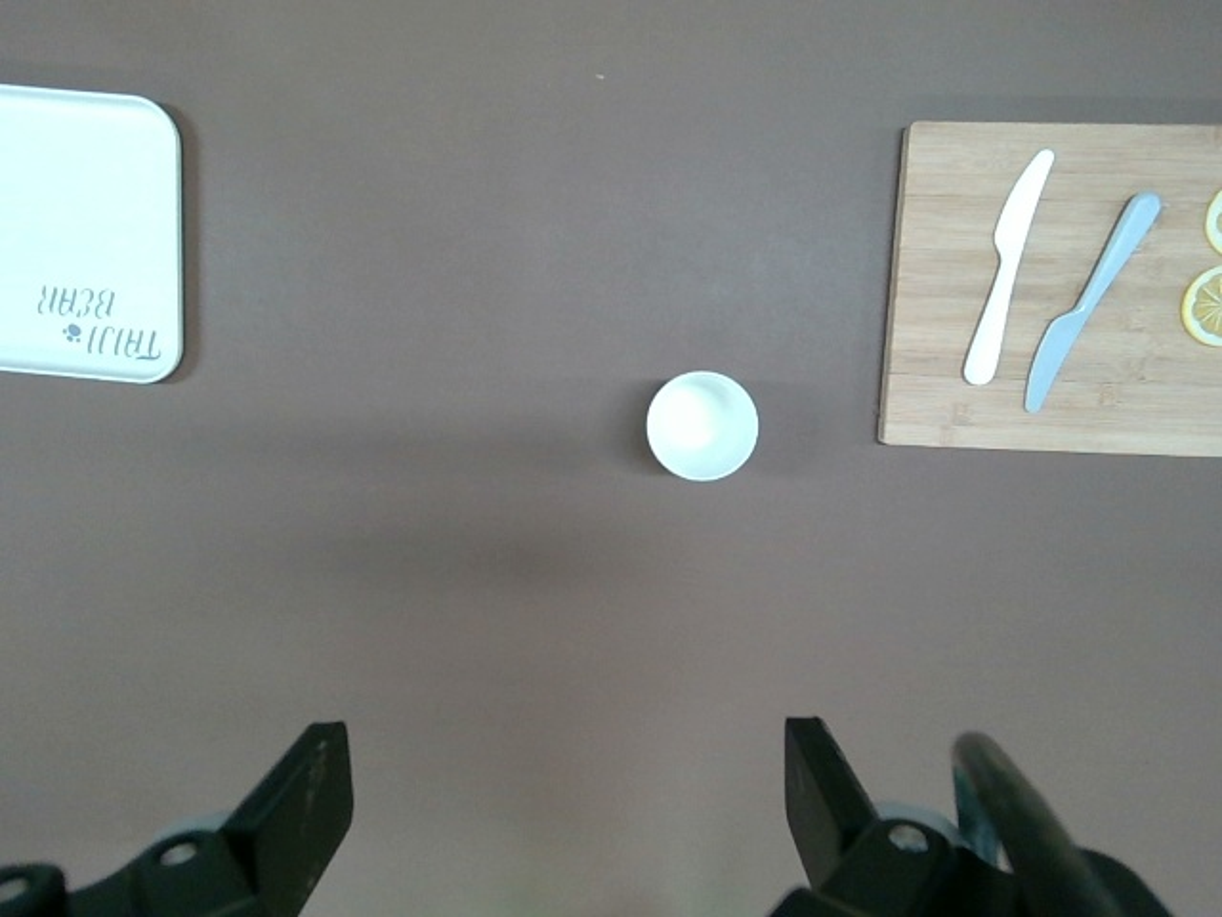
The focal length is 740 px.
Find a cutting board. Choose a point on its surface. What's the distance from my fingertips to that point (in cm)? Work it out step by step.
Where the fingertips would meet: pixel (566, 730), depth ≈ 16.4 cm
Cutting board: pixel (1138, 386), depth ≈ 56.0 cm
Forward = object depth - fingertip depth = 56.0 - 16.4 = 39.6 cm
Right of the fingertips ≈ 41.2 cm
Down from the fingertips ≈ -11.7 cm
Straight-line distance = √(forward² + right² + down²) = √(39.6² + 41.2² + (-11.7)²) = 58.3 cm
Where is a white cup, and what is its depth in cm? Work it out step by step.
Pixel: (701, 425)
Edges: (701, 371), (701, 480)
Apparent size = 480 - 371 = 109 px
Physical size ≈ 8.0 cm
Depth = focal length · physical size / apparent size = 740 · 8.0 / 109 = 54.3 cm
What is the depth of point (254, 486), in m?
0.617
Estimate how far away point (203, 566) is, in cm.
63.1
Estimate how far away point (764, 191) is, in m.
0.562
